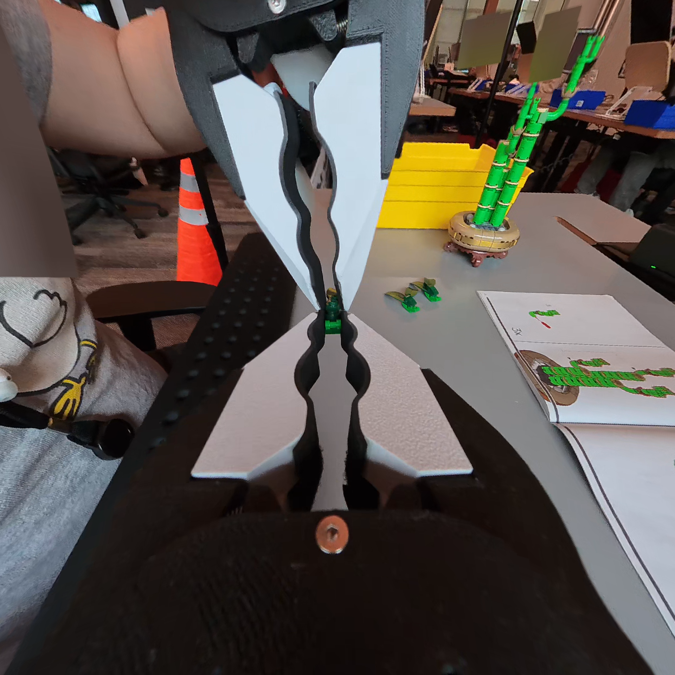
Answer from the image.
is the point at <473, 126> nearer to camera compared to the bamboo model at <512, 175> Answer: No.
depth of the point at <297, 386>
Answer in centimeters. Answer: 8.8
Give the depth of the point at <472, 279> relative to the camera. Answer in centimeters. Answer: 40.9
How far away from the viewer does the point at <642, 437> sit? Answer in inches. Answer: 9.0
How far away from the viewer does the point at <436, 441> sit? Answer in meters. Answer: 0.071
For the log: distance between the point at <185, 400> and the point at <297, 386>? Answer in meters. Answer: 0.183
